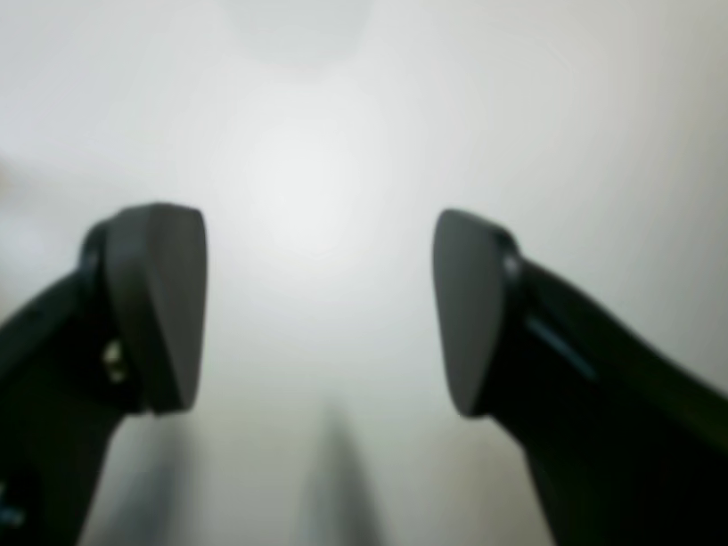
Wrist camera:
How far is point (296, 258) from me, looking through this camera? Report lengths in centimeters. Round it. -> Estimated at 21 cm.
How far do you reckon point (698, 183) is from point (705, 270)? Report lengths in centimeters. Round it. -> Roughly 5 cm.
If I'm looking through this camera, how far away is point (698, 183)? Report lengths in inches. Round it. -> 11 in or so.
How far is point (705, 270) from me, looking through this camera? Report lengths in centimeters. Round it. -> Its depth is about 26 cm.
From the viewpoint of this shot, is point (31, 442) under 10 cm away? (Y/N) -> Y
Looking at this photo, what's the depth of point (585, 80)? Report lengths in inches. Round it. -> I'd estimate 11 in.
